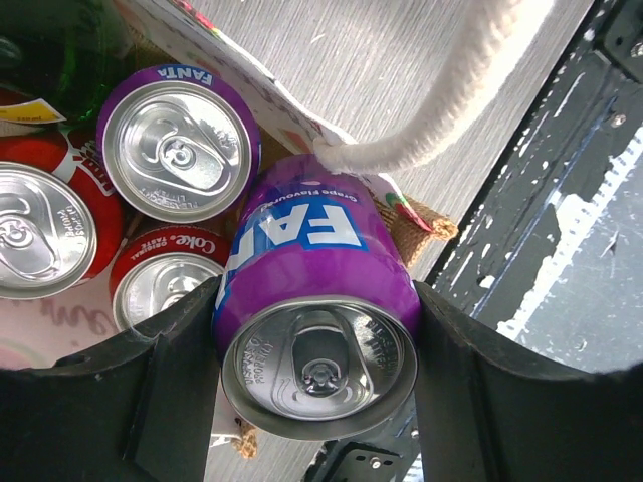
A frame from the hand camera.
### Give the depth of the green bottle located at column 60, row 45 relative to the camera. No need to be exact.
about 5 inches

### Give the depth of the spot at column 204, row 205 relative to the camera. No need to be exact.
about 6 inches

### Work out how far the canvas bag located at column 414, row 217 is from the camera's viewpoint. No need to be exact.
about 6 inches

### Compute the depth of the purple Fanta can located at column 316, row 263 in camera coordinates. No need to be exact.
about 4 inches

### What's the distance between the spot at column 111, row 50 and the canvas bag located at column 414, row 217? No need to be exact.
about 6 inches

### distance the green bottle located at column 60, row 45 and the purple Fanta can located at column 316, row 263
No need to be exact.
about 5 inches

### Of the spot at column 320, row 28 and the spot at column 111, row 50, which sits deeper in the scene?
the spot at column 320, row 28

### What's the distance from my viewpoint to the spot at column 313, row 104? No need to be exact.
about 11 inches

